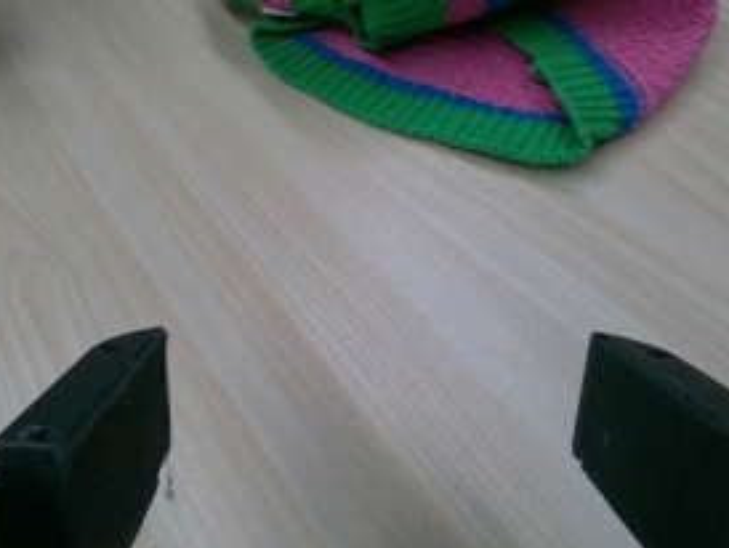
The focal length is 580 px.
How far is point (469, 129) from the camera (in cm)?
19.1
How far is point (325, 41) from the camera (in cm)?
23.0
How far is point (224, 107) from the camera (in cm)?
22.5
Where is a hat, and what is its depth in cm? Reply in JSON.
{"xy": [501, 78], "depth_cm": 19.9}
